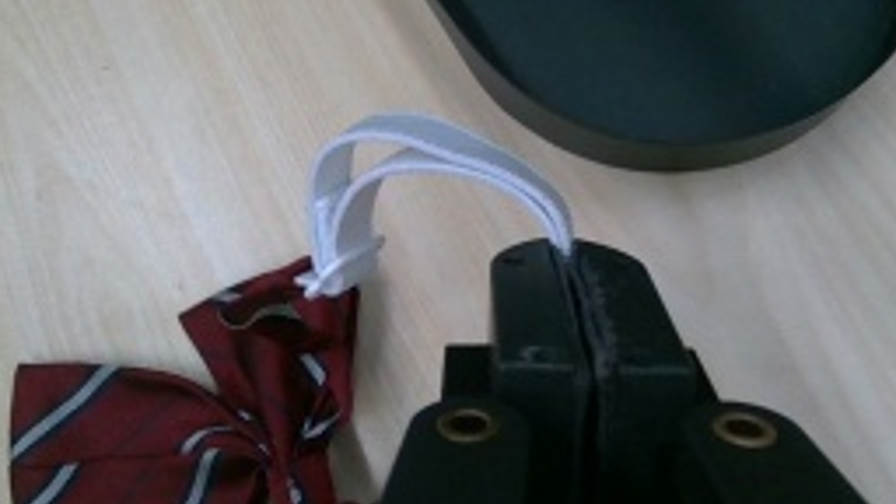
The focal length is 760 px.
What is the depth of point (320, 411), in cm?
22.8
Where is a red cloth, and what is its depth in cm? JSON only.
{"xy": [155, 460], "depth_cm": 22.8}
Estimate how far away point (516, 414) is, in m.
0.073
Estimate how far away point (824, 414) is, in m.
0.223
